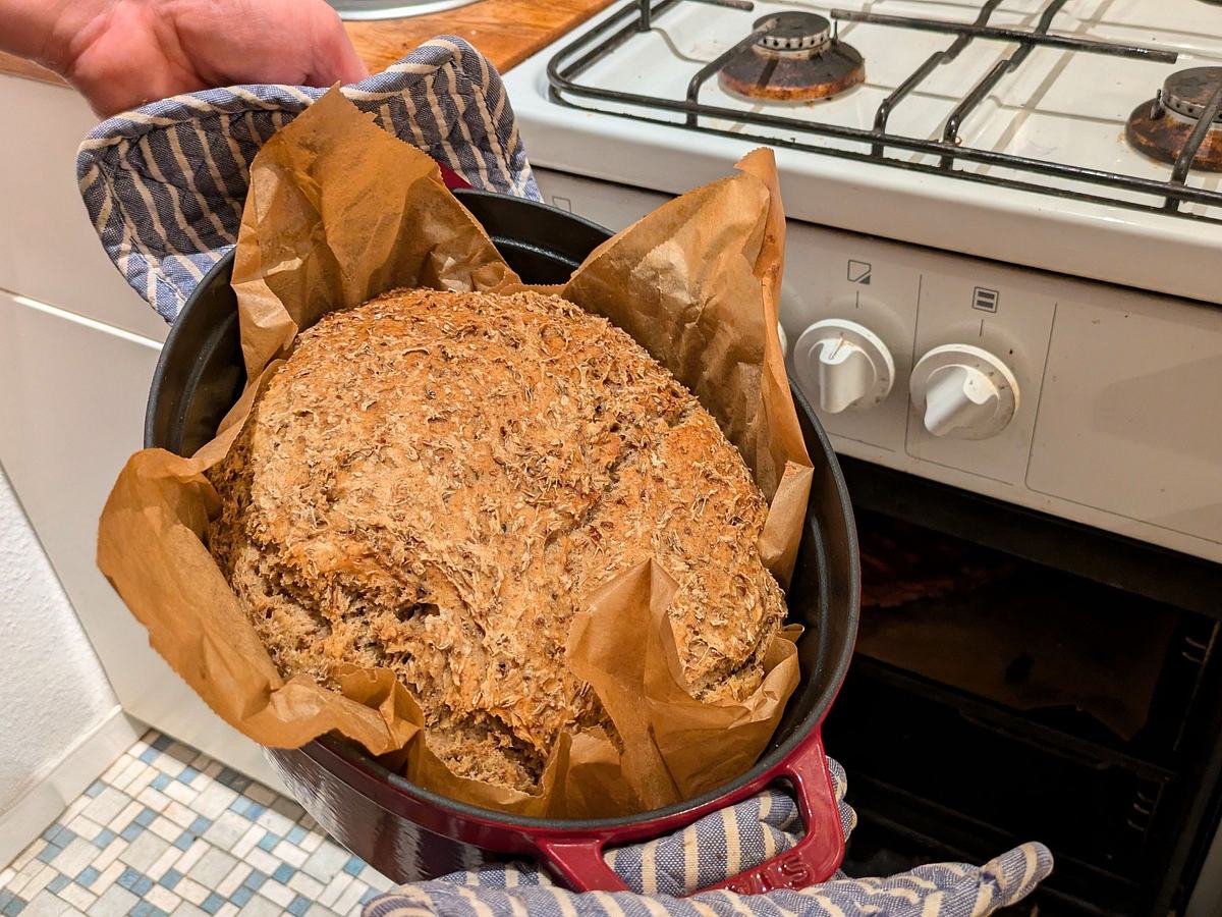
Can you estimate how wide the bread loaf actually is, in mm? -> 217 mm
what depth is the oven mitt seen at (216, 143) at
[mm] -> 646 mm
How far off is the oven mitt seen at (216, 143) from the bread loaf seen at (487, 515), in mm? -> 207 mm
